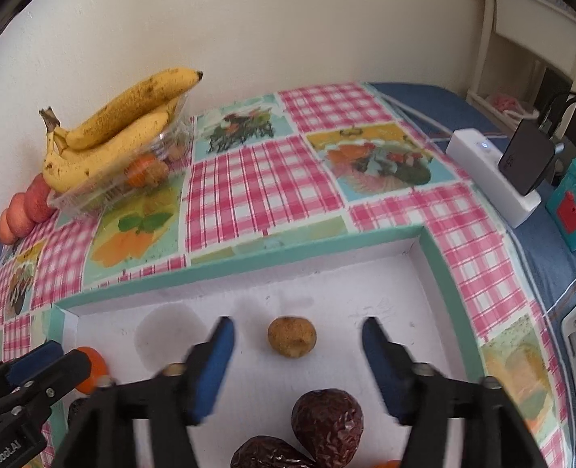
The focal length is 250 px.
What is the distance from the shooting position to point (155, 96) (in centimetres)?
19.0

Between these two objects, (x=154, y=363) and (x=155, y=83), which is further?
(x=155, y=83)

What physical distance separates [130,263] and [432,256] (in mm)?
216

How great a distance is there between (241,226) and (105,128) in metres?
0.19

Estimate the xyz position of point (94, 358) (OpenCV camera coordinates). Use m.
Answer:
(-0.131, 0.078, 0.112)

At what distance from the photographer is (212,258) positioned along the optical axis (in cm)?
16.3

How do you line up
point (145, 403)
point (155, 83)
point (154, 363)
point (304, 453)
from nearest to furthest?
point (145, 403) < point (304, 453) < point (154, 363) < point (155, 83)

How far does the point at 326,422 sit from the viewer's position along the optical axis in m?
0.08

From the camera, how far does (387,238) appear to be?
0.14 m

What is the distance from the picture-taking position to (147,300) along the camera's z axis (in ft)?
0.48

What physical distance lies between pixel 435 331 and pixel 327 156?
0.552 ft

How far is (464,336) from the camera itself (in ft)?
0.32

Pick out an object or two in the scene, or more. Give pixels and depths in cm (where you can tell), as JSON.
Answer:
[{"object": "small brown fruit", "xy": [292, 337], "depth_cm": 11.3}, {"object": "black adapter", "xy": [528, 157]}]

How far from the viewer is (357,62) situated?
30.1 centimetres

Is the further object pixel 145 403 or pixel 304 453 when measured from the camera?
pixel 304 453

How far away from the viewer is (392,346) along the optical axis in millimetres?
78

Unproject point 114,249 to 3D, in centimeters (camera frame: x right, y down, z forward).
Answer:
(-15.5, 1.0, 18.2)

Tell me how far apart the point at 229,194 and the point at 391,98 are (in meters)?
0.26
